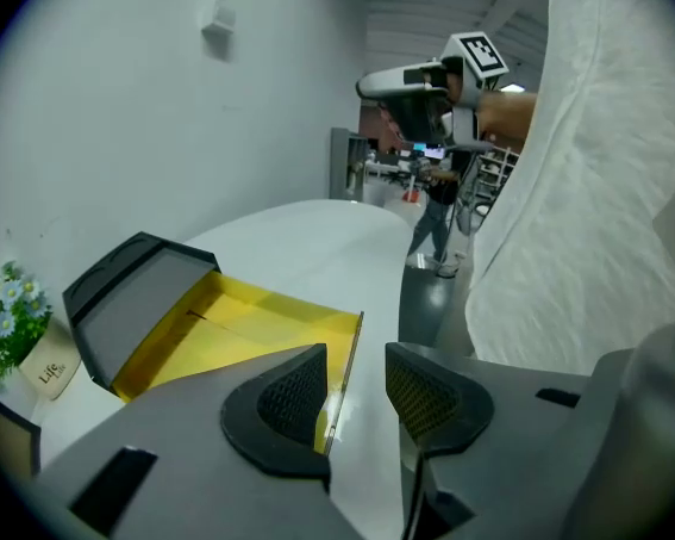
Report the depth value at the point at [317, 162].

104.2cm

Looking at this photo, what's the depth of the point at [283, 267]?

33.1cm

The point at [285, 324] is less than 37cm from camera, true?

yes

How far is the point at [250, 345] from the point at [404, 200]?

447.9cm

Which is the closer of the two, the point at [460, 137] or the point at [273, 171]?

the point at [460, 137]

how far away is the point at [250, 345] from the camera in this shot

20.7cm

